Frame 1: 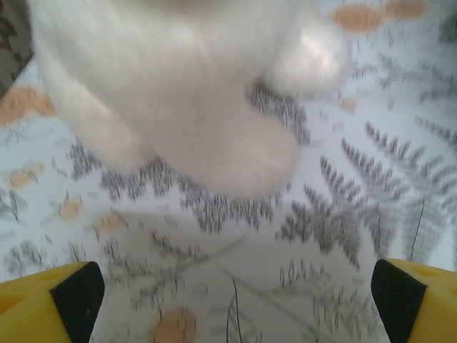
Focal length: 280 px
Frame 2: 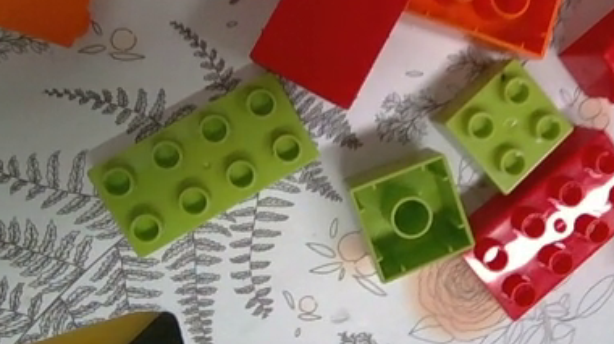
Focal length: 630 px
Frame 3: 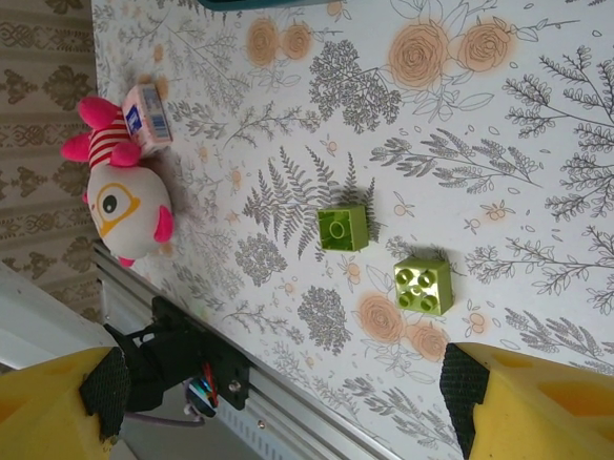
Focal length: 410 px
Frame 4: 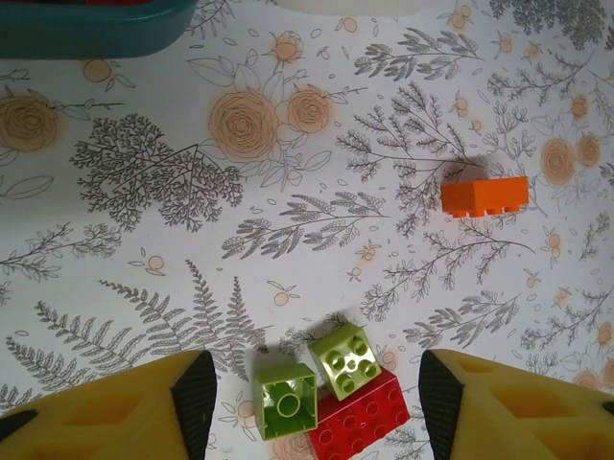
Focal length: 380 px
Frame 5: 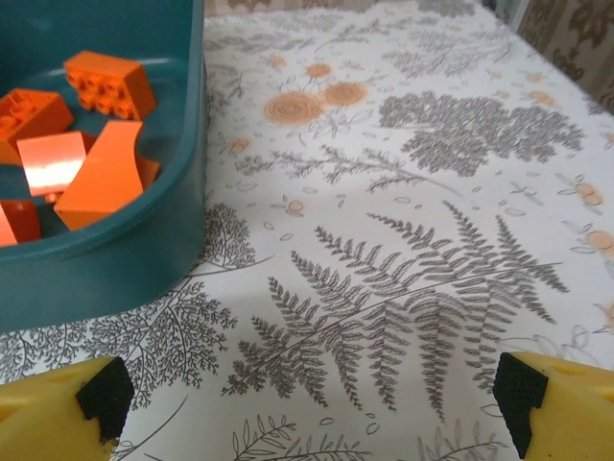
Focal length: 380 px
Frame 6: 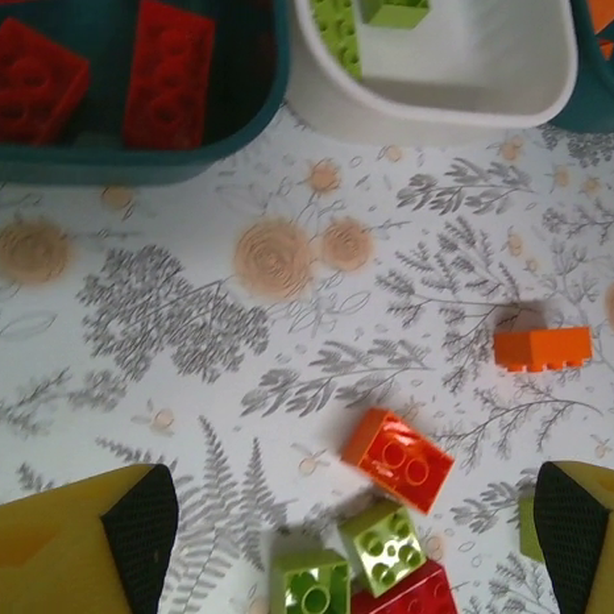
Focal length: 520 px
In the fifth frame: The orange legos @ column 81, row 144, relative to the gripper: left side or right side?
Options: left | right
left
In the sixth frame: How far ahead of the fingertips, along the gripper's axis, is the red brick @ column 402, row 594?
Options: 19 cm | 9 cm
9 cm
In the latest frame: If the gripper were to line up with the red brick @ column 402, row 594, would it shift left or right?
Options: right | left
right
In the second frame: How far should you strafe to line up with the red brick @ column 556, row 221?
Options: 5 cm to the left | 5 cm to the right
5 cm to the right
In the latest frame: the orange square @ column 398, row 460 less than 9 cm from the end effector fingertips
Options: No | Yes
No
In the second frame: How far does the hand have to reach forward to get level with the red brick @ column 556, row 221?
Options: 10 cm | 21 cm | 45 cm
10 cm
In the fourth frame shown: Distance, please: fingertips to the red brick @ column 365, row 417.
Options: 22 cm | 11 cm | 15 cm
15 cm
